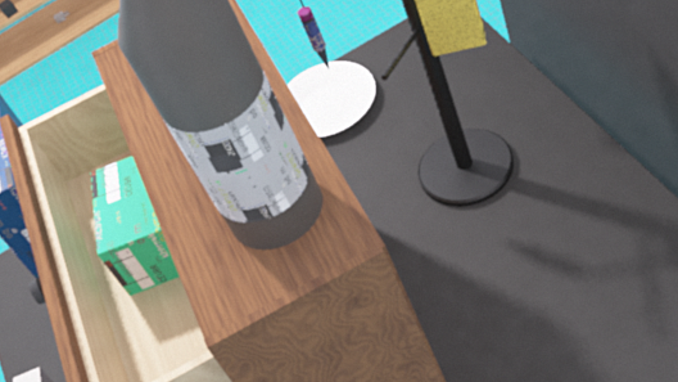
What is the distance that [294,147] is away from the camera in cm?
89.7

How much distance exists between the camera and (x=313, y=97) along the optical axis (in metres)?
1.650

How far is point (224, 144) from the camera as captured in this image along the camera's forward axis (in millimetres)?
837

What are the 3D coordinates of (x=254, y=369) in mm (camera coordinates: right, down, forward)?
(-72, 154, 933)

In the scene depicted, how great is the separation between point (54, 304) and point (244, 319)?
0.203m

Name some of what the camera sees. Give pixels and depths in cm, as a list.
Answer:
- plate (333, 95): 163.9 cm

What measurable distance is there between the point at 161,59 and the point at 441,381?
463 millimetres

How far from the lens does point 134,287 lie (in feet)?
3.674

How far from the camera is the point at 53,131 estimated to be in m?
1.220

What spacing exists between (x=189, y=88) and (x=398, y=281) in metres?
0.270

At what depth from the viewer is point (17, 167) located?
1129mm

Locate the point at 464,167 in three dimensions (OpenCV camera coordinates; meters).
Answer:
(0.170, -0.031, 1.449)

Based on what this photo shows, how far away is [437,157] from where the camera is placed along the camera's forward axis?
1.481 metres

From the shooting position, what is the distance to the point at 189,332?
1075 millimetres
